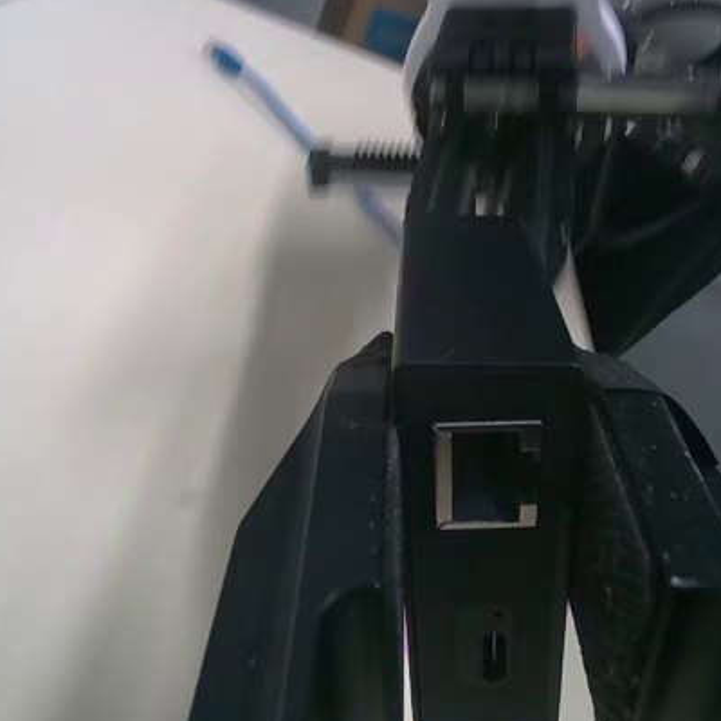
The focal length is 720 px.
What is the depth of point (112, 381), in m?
0.23
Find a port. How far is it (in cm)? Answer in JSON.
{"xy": [485, 474], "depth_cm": 7.5}
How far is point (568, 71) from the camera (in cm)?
16.5
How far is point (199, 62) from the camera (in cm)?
46.7
